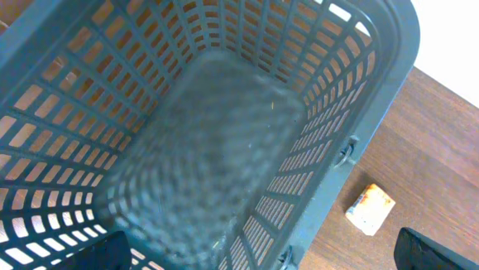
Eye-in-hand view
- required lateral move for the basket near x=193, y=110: Left
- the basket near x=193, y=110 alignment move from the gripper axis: 0.13 metres left, then 0.08 metres down
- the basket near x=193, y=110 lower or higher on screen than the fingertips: Higher
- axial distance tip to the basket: 0.39 metres
